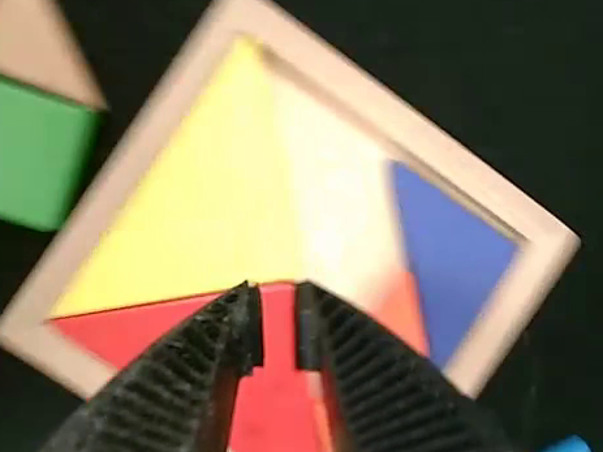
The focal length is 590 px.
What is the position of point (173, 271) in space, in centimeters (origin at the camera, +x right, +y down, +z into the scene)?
(-3.6, 1.3, 16.9)

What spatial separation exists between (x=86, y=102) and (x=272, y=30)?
0.06 metres

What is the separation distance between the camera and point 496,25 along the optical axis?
0.18 metres

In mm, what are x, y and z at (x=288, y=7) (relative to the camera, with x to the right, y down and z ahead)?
(-4, -65, 177)

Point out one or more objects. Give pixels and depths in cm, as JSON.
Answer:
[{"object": "tray", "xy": [121, 185], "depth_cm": 16.7}, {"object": "yellow triangle", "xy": [199, 206], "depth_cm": 17.0}, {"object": "red triangle", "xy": [134, 338], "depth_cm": 16.8}]

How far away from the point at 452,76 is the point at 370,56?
0.03 m

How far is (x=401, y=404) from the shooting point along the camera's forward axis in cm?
9.3

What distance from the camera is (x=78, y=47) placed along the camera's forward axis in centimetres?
17.1

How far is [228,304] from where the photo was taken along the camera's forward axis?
0.399 feet

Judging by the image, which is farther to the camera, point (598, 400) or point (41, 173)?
point (598, 400)

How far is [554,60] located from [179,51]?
11.5 cm

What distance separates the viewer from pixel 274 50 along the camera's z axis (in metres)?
0.17

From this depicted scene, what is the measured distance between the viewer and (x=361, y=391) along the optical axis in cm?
9.6

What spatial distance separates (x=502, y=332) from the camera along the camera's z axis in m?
0.18

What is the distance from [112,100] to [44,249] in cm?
4.7

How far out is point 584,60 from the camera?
0.608 feet
